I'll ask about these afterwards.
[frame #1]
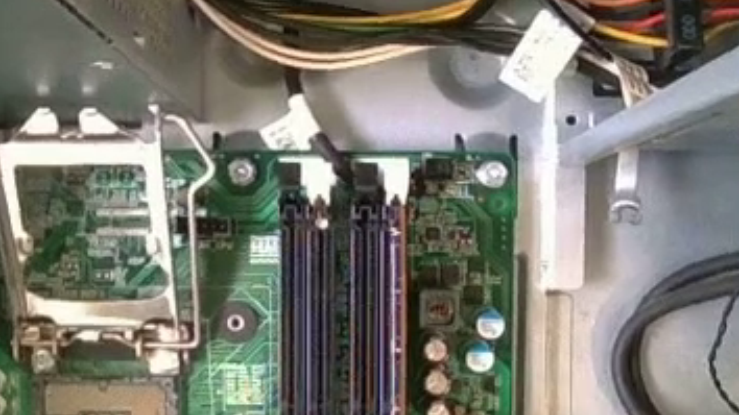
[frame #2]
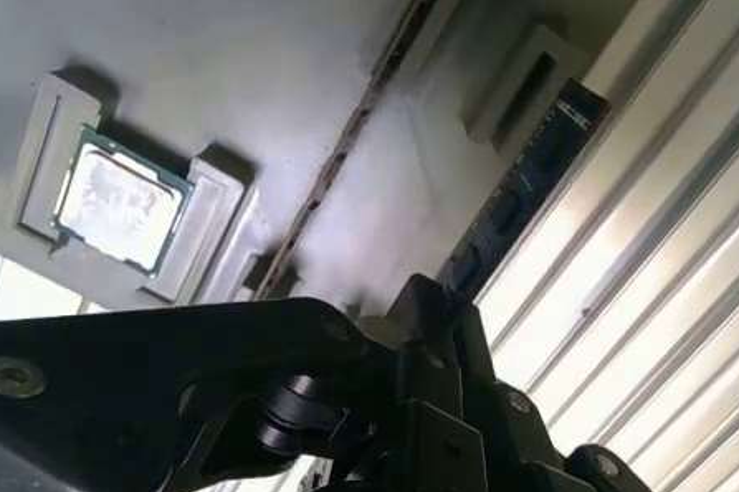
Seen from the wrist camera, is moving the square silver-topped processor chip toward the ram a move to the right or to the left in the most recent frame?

right

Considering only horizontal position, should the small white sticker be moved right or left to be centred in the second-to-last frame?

left

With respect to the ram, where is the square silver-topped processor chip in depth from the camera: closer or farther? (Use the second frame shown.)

farther

